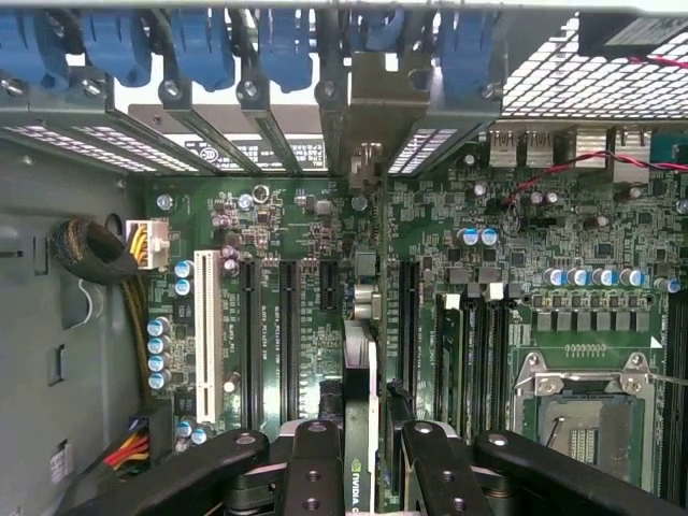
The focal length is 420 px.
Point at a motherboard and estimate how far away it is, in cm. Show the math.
Pixel: (514, 311)
Edge pixels: (151, 276), (680, 322)
Span in pixels = √((680 - 151)² + (322 - 276)²) = 531 px
True span ≈ 27.6 cm
Distance = focal length · true span / span in pixels = 420 · 27.6 / 531 = 21.8 cm
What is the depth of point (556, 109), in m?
0.17
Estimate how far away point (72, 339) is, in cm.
17.1
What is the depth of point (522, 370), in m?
0.22
